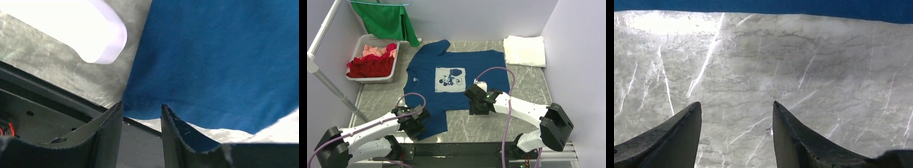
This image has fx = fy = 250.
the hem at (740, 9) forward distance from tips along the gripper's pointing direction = 7.1 cm
